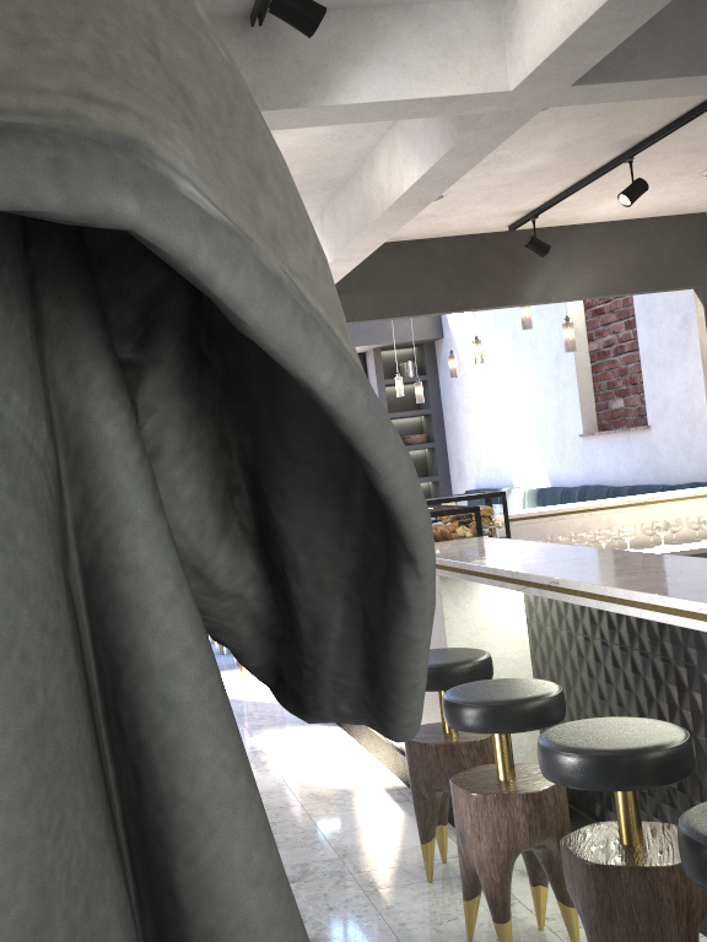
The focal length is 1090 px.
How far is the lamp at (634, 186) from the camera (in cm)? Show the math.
Opposite edges: (633, 159), (620, 203)
True size ≈ 23.4 cm
Size in the image = √((633 − 620)² + (203 − 159)²) = 46 px
Distance from the camera = focal length × true size / size in the image = 1090 × 23.4 / 46 = 554.5 cm
